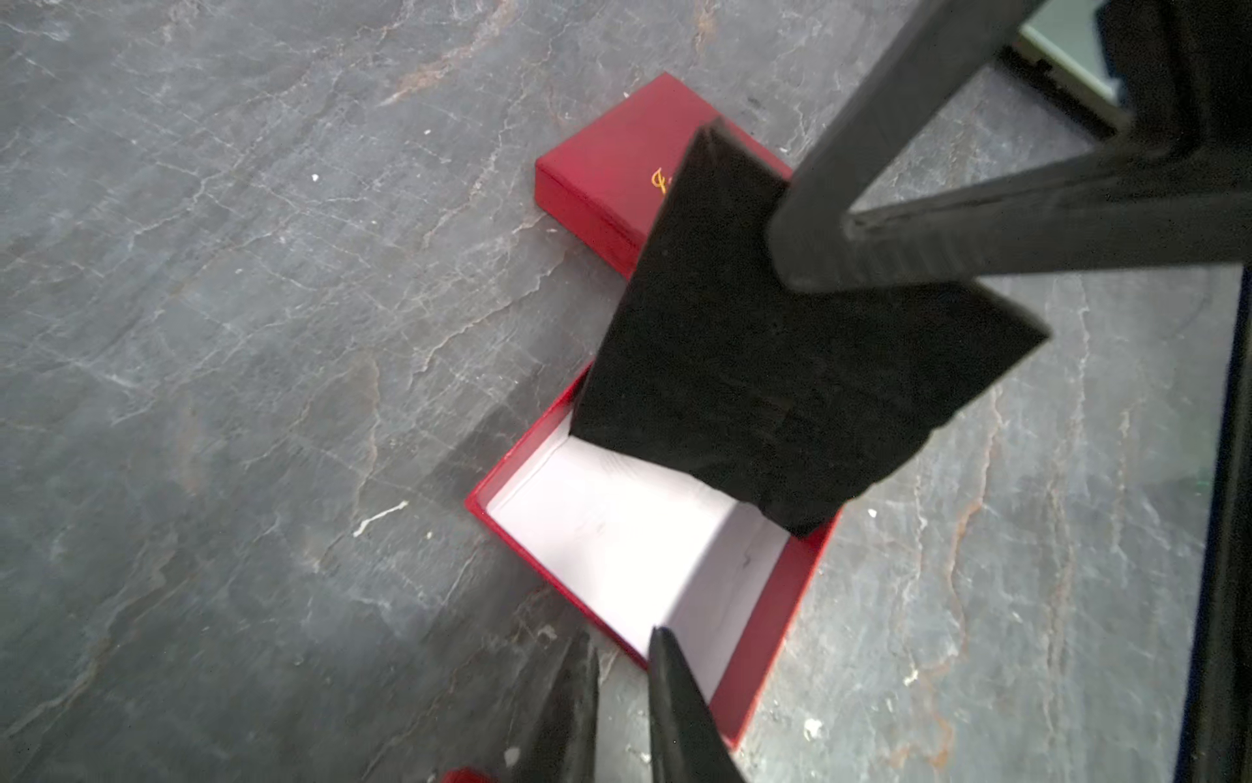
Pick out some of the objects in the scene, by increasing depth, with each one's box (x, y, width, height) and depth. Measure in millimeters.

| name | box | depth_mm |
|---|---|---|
| open red box | [466, 74, 370, 674] | 137 |
| red box lid | [536, 73, 254, 203] | 165 |

